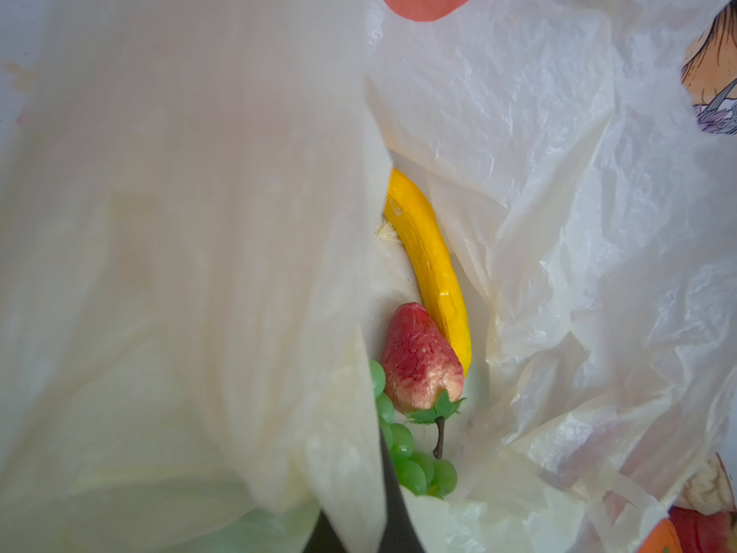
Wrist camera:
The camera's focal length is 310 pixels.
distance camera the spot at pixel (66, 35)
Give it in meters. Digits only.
0.182
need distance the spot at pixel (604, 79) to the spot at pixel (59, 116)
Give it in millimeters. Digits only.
289
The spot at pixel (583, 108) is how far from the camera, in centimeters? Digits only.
15.7
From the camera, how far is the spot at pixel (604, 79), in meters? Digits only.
0.153
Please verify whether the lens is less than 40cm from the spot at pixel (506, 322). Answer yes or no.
Yes.
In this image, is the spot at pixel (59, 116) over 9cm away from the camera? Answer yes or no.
Yes.
